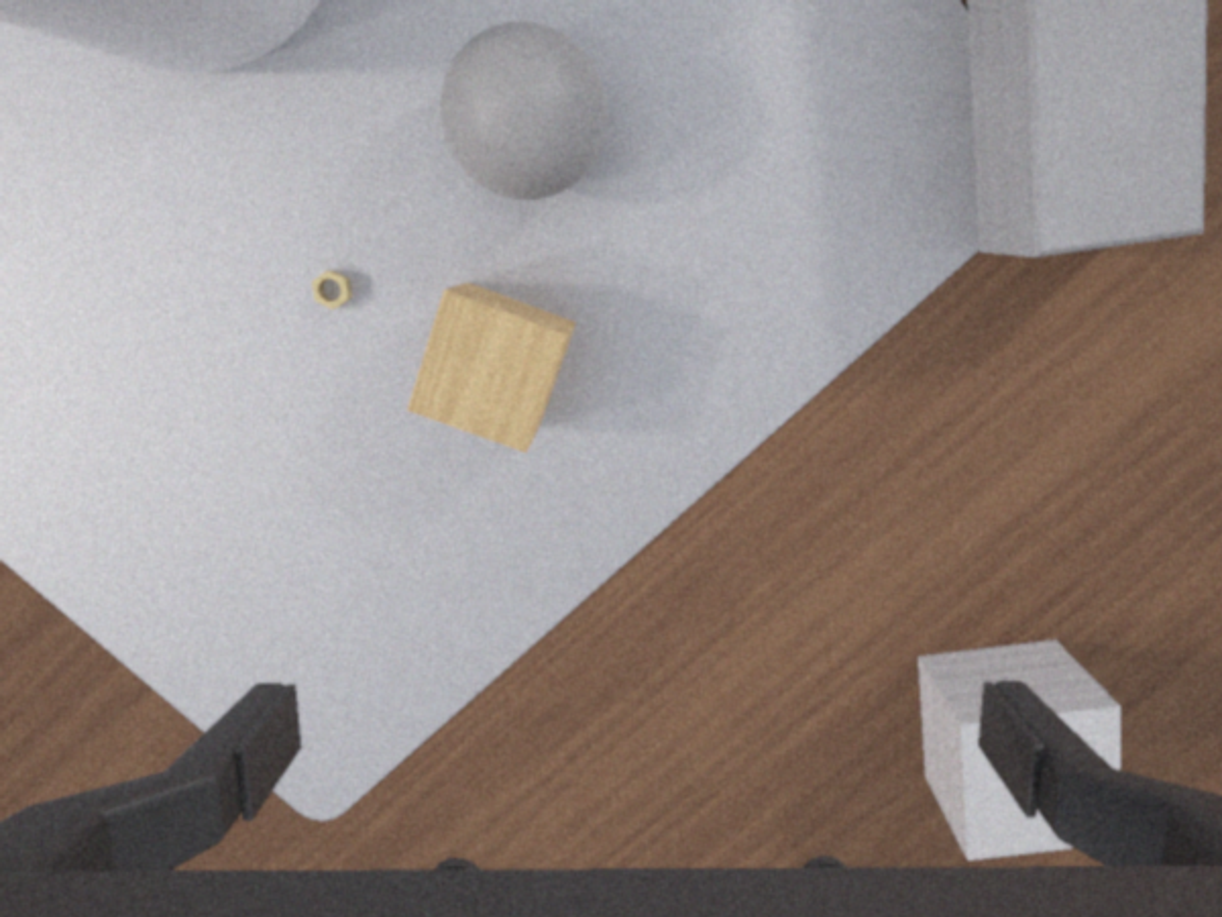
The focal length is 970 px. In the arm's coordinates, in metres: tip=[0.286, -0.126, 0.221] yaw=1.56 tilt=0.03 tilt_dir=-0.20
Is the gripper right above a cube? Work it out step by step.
Cube: at (489, 365)
Where the gripper would land: (643, 463)
Offset right in the image ≈ -0.039 m
Offset up in the image ≈ 0.035 m
Image right, in the arm's axes = (cos(yaw), sin(yaw)) = (cos(1.56), sin(1.56)) = (0.011, 1.000)
Image up, in the arm's axes = (-sin(yaw), cos(yaw)) = (-1.000, 0.011)
Move = offset right · image right + offset up · image up = -0.039 · (0.011, 1.000) + 0.035 · (-1.000, 0.011) = (-0.035, -0.039) m
Target = tip + move = (0.286, -0.126) + (-0.035, -0.039) = (0.251, -0.165) m
Length of the move = √((-0.035)² + (-0.039)²) = 0.052 m
Lined up (within 0.02 m)? 0.052 ≥ 0.02, so no
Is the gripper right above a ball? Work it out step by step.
Ball: at (524, 111)
Where the gripper would land: (643, 463)
Offset right in the image ≈ -0.027 m
Offset up in the image ≈ 0.097 m
Image right, in the arm's axes = (cos(yaw), sin(yaw)) = (cos(1.56), sin(1.56)) = (0.011, 1.000)
Image up, in the arm's axes = (-sin(yaw), cos(yaw)) = (-1.000, 0.011)
Move = offset right · image right + offset up · image up = -0.027 · (0.011, 1.000) + 0.097 · (-1.000, 0.011) = (-0.097, -0.026) m
Target = tip + move = (0.286, -0.126) + (-0.097, -0.026) = (0.189, -0.152) m
Length of the move = √((-0.097)² + (-0.026)²) = 0.100 m
Lined up (within 0.02 m)? 0.100 ≥ 0.02, so no
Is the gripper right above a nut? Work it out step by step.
Nut: at (320, 290)
Where the gripper would land: (643, 463)
Offset right in the image ≈ -0.093 m
Offset up in the image ≈ 0.052 m
Image right, in the arm's axes = (cos(yaw), sin(yaw)) = (cos(1.56), sin(1.56)) = (0.011, 1.000)
Image up, in the arm's axes = (-sin(yaw), cos(yaw)) = (-1.000, 0.011)
Move = offset right · image right + offset up · image up = -0.093 · (0.011, 1.000) + 0.052 · (-1.000, 0.011) = (-0.053, -0.092) m
Target = tip + move = (0.286, -0.126) + (-0.053, -0.092) = (0.233, -0.218) m
Length of the move = √((-0.053)² + (-0.092)²) = 0.106 m
Lined up (within 0.02 m)? 0.106 ≥ 0.02, so no
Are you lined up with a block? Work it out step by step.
Block: at (1086, 123)
Where the gripper would land: (643, 463)
Offset right in the image ≈ 0.106 m
Offset up in the image ≈ 0.093 m
Image right, in the arm's axes = (cos(yaw), sin(yaw)) = (cos(1.56), sin(1.56)) = (0.011, 1.000)
Image up, in the arm's axes = (-sin(yaw), cos(yaw)) = (-1.000, 0.011)
Move = offset right · image right + offset up · image up = 0.106 · (0.011, 1.000) + 0.093 · (-1.000, 0.011) = (-0.092, 0.107) m
Target = tip + move = (0.286, -0.126) + (-0.092, 0.107) = (0.194, -0.019) m
Length of the move = √((-0.092)² + 0.107²) = 0.141 m
Lined up (within 0.02 m)? 0.141 ≥ 0.02, so no
